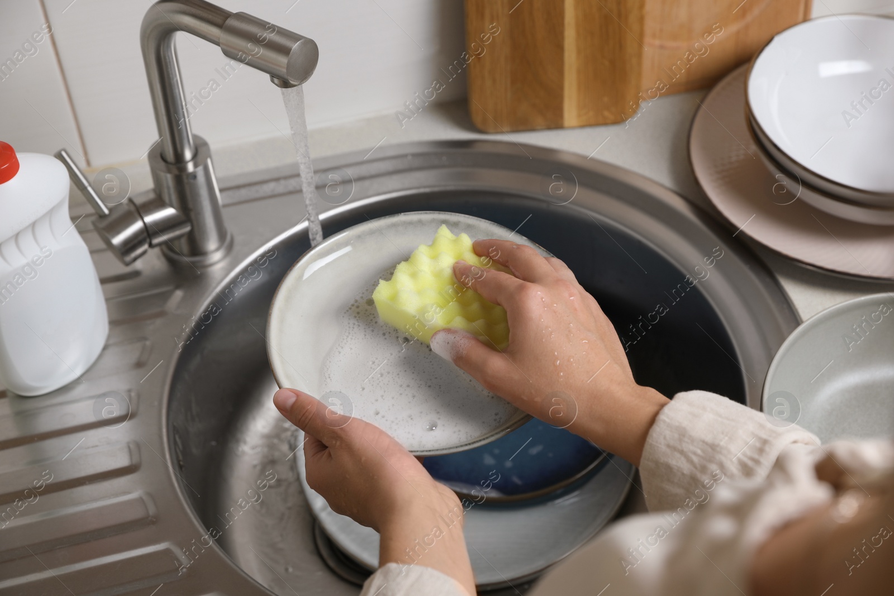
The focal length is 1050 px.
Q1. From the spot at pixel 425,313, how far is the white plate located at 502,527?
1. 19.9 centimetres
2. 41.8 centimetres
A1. 1

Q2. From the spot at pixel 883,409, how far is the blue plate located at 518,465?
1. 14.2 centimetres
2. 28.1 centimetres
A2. 2

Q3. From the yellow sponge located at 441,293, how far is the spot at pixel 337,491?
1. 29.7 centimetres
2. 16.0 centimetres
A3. 2

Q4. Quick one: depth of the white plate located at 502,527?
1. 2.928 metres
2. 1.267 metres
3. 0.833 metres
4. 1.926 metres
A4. 3

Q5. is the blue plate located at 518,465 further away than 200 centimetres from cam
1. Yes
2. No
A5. 2

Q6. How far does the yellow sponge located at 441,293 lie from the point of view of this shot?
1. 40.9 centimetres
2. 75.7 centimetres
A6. 2

